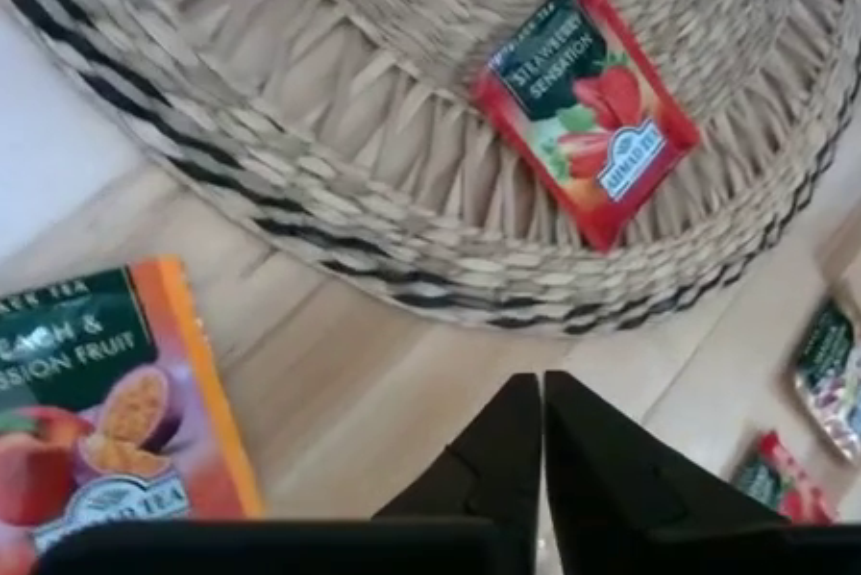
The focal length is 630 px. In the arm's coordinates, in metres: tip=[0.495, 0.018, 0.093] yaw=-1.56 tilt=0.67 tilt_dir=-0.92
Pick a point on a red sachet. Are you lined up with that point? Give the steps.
Red sachet: at (575, 102)
Where the gripper would land if lowered vertically: (360, 368)
Error right in the picture ≈ 0.068 m
Error up in the picture ≈ 0.087 m
Picture right, in the arm's axes = (cos(yaw), sin(yaw)) = (cos(-1.56), sin(-1.56)) = (0.011, -1.000)
Picture up, in the arm's axes = (-sin(yaw), cos(yaw)) = (1.000, 0.011)
Move = error right × picture right + error up × picture up = 0.068 × (0.011, -1.000) + 0.087 × (1.000, 0.011) = (0.088, -0.067) m
New position = tip + move = (0.495, 0.018) + (0.088, -0.067) = (0.583, -0.049) m
Length of the move = √(0.088² + (-0.067)²) = 0.111 m
Lined up (within 0.02 m)? 0.111 ≥ 0.02, so no
